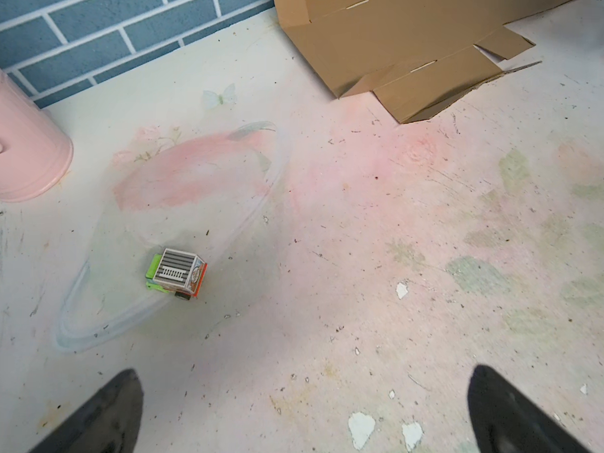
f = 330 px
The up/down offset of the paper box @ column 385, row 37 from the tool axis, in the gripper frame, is 5.8 centimeters up.
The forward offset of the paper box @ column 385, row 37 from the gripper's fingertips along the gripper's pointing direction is 42.4 centimeters.
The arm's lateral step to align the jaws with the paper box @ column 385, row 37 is 11.9 centimeters right.
